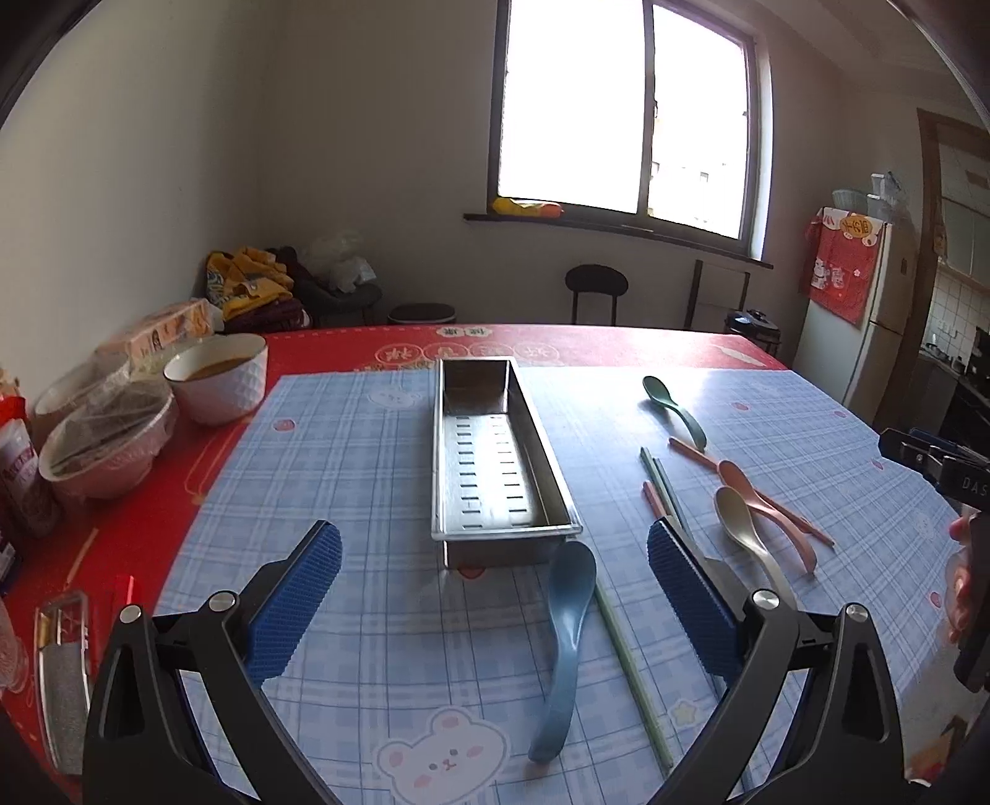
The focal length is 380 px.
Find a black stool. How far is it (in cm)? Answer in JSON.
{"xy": [421, 311], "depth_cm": 126.3}
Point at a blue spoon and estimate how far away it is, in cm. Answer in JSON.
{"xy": [572, 568], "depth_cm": 22.9}
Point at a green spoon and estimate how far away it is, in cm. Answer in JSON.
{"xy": [658, 392], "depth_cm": 47.4}
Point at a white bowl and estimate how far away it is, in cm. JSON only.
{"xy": [228, 395], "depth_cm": 35.5}
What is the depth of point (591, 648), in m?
0.195
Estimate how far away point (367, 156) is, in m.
1.067
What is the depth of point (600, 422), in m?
0.427
